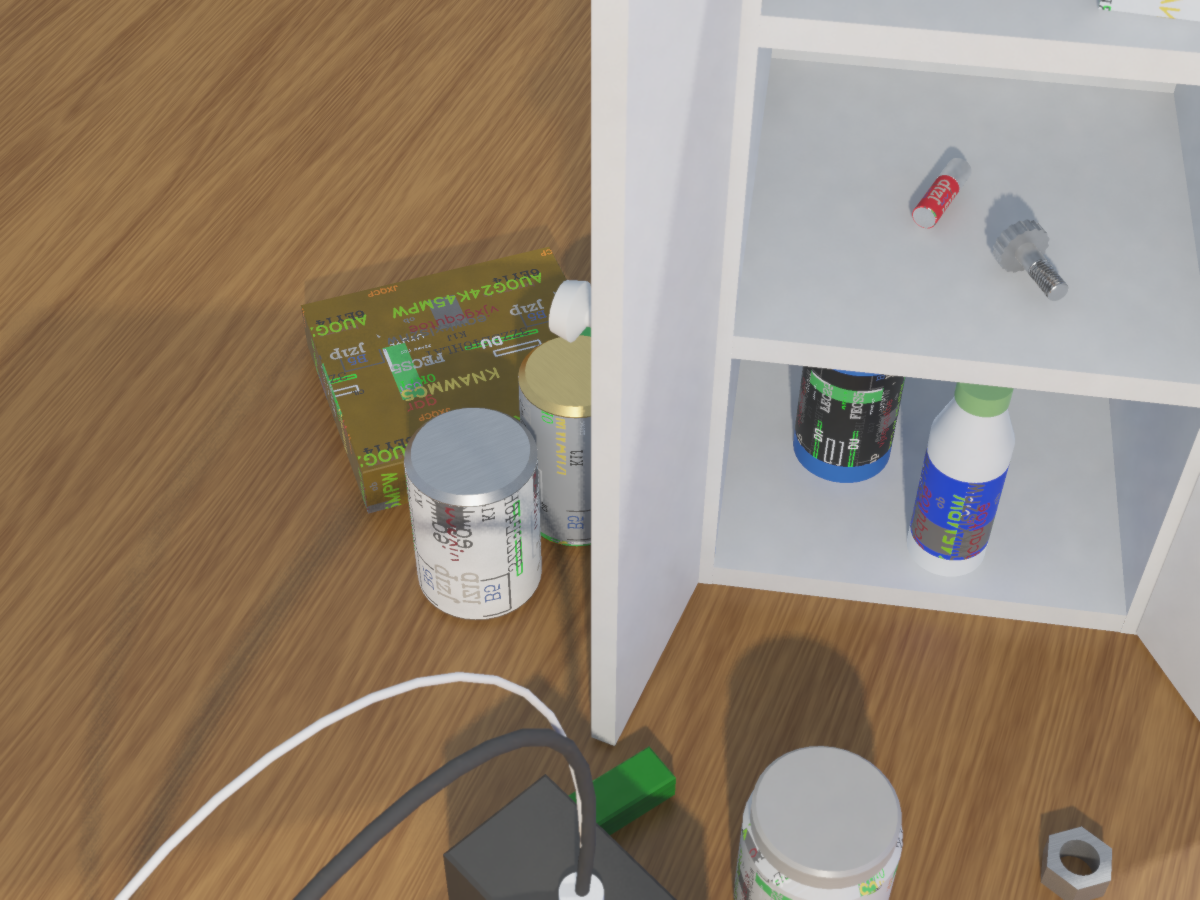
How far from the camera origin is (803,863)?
0.770 meters

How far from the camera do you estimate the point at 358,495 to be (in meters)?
1.047

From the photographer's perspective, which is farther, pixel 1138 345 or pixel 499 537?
pixel 499 537

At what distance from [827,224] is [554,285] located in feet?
0.862

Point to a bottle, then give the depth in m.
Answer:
[962, 480], 0.924 m

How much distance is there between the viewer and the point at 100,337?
1.144m

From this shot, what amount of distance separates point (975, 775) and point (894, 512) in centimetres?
17.8

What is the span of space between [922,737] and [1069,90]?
1.291 ft

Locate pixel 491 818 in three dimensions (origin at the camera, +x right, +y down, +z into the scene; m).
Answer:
(-0.052, 0.176, 0.796)

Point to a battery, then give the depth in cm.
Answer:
(941, 193), 90.8 cm

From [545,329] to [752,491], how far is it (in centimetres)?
17.9

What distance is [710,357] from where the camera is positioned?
2.792 feet

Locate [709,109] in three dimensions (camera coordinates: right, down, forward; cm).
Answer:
(4.7, -14.5, 71.1)

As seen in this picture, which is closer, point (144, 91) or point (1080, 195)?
point (1080, 195)

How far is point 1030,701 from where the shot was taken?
94.4 cm

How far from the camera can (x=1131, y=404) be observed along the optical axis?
1.016 meters

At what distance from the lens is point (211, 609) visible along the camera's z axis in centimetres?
98.6

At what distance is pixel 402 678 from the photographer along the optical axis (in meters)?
0.953
